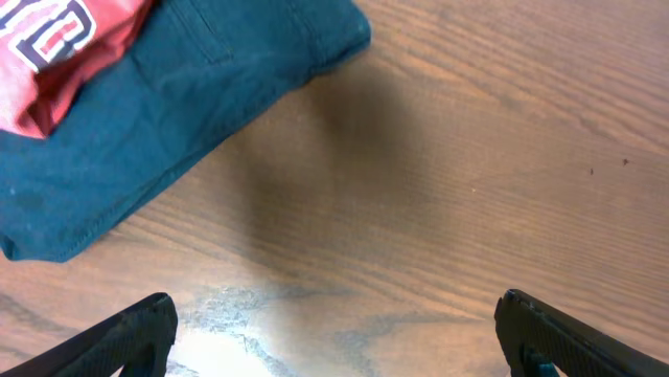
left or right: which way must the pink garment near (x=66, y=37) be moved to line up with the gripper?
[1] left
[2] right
2
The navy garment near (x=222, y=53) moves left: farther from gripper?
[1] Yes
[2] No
1
